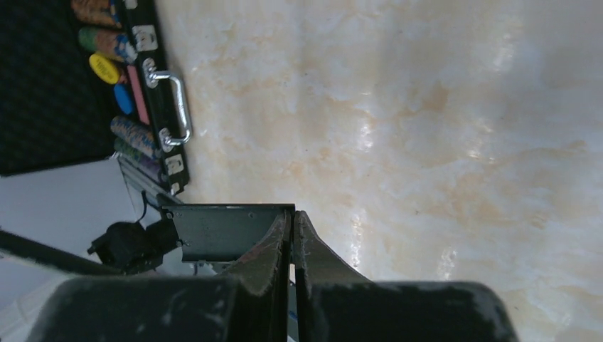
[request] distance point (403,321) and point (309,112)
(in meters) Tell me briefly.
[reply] From point (403,321) to point (309,112) it is 0.258m.
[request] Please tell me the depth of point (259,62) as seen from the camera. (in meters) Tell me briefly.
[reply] The distance from the camera to point (259,62) is 0.298m.
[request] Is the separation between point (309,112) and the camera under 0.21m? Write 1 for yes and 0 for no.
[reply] 0
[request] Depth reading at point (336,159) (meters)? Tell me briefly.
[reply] The image puts point (336,159) at a depth of 0.280m.
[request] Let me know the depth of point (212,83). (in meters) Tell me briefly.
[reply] The camera sees point (212,83) at a depth of 0.364m.
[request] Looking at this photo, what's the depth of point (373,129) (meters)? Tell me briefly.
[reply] From the viewpoint of this photo, point (373,129) is 0.242m away.
